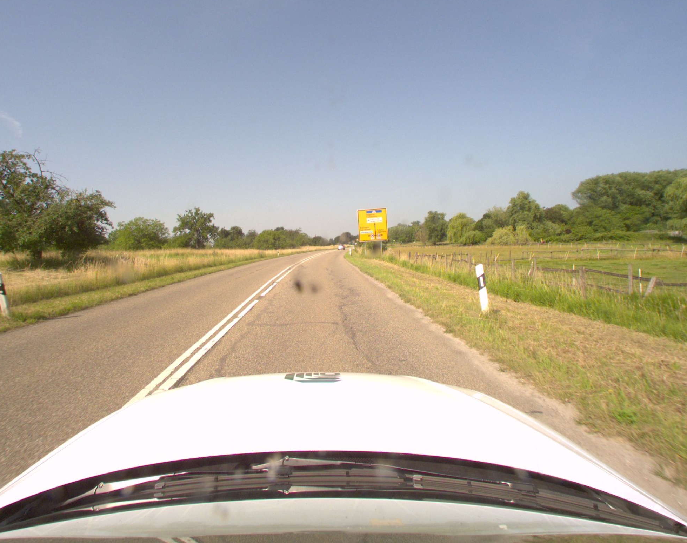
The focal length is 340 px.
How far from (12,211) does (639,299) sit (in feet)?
100

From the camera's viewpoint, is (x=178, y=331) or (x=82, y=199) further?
(x=82, y=199)

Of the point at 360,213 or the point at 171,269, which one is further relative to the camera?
the point at 360,213

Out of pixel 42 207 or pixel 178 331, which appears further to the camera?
pixel 42 207

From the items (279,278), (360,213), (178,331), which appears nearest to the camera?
(178,331)

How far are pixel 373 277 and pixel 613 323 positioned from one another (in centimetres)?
788

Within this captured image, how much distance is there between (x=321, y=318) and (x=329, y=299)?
2.29 metres

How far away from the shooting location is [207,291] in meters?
11.2

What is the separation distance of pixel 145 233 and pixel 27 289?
62046 mm

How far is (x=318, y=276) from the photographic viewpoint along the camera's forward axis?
51.3 feet

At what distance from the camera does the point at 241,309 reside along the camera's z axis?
790cm

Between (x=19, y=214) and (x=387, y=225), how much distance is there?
100 ft

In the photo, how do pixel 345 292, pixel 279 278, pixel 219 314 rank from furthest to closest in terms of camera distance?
pixel 279 278, pixel 345 292, pixel 219 314

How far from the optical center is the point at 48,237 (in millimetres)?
18114

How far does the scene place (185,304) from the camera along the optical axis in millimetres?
8793

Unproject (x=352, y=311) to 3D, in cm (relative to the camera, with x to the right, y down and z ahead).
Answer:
(17, 87, 785)

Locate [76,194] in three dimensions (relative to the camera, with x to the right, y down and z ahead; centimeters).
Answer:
(-1652, -460, 1907)

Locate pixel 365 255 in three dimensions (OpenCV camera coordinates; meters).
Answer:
(2.30, -1.97, 40.00)

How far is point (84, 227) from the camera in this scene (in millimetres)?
20514

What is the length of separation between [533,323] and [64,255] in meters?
28.3

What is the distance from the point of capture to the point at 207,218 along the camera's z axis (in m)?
66.0

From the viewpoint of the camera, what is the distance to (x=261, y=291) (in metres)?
11.0

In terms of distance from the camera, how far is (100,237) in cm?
2227
